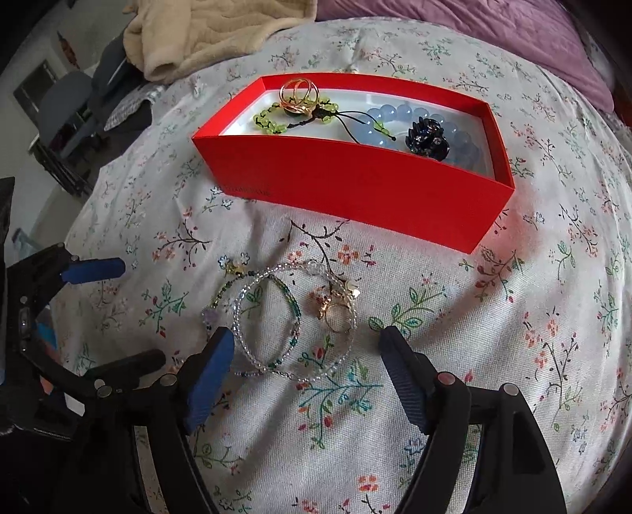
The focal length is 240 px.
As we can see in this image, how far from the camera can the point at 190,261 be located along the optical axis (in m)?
0.15

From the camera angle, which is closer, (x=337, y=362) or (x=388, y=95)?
(x=337, y=362)

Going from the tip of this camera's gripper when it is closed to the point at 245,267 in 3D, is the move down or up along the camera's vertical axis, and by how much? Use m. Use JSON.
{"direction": "up", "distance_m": 0.037}

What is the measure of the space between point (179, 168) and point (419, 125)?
0.22 meters

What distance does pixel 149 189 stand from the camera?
212 millimetres

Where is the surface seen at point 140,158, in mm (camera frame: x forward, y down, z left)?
(285, -170, 264)

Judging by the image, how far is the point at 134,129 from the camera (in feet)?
2.02

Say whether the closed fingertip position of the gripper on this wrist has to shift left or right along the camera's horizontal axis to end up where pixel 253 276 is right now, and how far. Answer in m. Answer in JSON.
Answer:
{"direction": "left", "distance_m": 0.034}

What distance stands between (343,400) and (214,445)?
75 millimetres

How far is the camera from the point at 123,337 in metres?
0.14

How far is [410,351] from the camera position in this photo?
8.7cm

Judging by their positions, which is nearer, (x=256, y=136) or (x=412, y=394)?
(x=412, y=394)

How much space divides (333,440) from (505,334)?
4.06 inches

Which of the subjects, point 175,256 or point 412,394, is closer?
point 412,394

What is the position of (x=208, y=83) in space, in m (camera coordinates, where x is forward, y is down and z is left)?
(0.349, -0.364, 0.199)

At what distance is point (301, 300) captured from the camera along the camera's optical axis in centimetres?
12.9

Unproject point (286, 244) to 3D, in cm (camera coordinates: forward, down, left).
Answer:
(14.2, -1.3, 1.3)

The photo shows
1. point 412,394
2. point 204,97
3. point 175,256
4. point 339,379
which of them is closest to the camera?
point 412,394

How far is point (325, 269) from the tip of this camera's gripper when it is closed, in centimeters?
3.7

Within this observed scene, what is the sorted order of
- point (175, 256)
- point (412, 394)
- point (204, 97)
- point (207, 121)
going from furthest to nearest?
point (204, 97)
point (175, 256)
point (207, 121)
point (412, 394)

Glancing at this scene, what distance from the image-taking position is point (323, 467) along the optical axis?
88mm

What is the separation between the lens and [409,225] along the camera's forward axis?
0.12m

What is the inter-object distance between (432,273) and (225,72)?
476 millimetres

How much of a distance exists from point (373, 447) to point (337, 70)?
37.5cm

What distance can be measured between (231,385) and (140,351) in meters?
0.07

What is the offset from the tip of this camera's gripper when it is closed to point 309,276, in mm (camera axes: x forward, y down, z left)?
(3, -31, 1)

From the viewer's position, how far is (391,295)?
0.12 m
